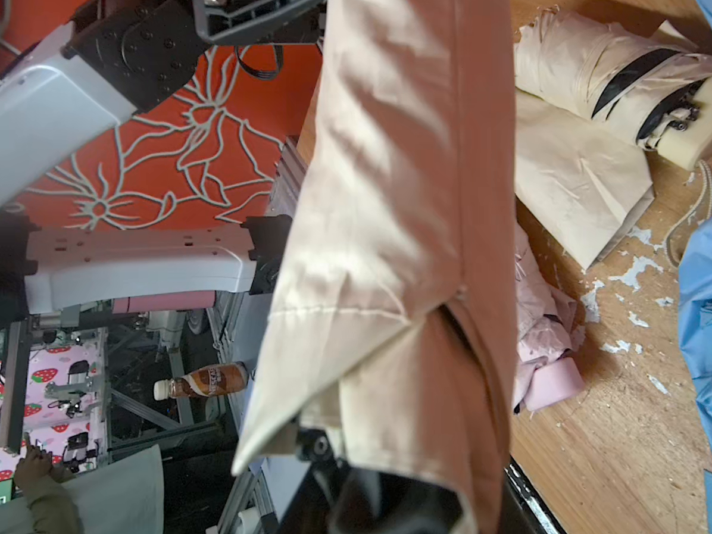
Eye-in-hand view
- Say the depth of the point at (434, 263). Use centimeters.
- Approx. 7.4 cm.
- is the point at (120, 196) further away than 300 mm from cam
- Yes.
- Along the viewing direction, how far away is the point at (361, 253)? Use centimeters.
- Approx. 7.7 cm.
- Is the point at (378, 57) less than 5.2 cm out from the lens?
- No.
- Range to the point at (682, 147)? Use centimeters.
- Approx. 21.2 cm.
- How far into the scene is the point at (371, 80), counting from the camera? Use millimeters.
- Approx. 91 mm.
